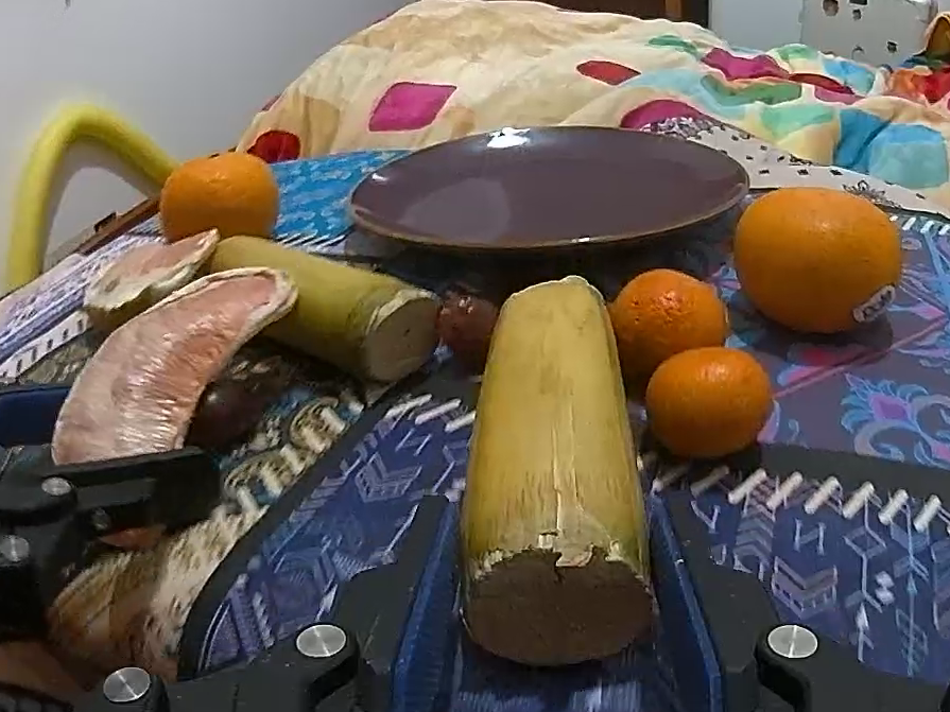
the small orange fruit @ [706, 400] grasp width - 1.3 inches.
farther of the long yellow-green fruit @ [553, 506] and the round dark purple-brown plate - The round dark purple-brown plate.
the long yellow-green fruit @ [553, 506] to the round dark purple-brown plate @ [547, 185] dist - 9.9 inches.
